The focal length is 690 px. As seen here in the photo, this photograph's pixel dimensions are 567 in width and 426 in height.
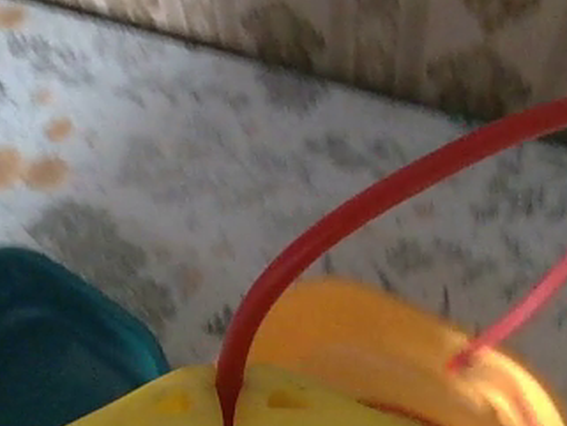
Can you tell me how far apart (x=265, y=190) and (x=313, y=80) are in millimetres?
99

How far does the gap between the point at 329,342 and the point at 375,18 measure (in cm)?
20.9

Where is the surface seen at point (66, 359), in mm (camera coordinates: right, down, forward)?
(-130, 87, 412)

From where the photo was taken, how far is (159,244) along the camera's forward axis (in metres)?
0.450

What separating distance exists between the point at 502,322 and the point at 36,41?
415 mm

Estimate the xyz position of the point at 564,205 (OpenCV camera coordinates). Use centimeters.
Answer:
(17.1, -0.6, 44.1)

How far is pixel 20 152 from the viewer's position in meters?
0.497

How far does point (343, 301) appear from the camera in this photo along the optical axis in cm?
36.5

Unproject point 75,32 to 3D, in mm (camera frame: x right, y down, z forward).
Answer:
(-174, -150, 552)

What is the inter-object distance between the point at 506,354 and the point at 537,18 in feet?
0.635

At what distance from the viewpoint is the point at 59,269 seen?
372 millimetres

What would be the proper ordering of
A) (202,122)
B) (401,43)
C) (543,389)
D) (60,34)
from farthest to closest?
(60,34) → (202,122) → (401,43) → (543,389)

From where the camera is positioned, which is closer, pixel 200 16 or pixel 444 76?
pixel 444 76

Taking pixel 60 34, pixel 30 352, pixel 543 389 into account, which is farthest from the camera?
pixel 60 34

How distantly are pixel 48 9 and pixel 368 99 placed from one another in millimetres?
291

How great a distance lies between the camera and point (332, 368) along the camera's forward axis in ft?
1.306

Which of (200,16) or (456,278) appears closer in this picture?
(456,278)

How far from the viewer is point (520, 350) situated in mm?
401

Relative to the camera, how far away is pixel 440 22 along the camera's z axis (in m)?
0.432

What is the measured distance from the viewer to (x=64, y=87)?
1.718 ft

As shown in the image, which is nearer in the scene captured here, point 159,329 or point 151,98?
point 159,329

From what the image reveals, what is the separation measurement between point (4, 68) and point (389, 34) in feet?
1.020

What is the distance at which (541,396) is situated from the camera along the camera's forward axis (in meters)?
0.326
